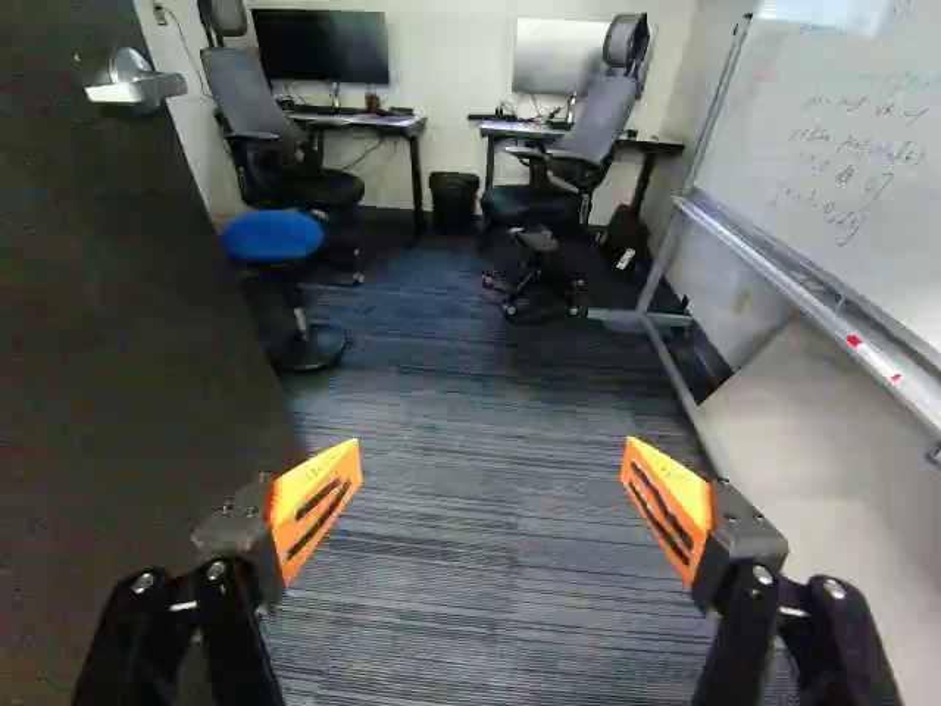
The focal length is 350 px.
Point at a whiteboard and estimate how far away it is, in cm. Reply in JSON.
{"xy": [821, 155], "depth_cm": 80.0}
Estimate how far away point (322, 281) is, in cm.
207.1
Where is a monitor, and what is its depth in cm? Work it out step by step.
Pixel: (305, 44)
Opposite edges: (259, 44), (387, 48)
Span in pixels = √((387 − 259)² + (48 − 44)²) = 128 px
Actual span ≈ 79.9 cm
Depth = focal length × actual span ÷ span in pixels = 350 × 79.9 ÷ 128 = 218.5 cm
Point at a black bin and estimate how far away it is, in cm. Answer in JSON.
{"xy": [452, 187], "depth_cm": 258.0}
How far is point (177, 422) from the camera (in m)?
0.606
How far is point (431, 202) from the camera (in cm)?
274.0
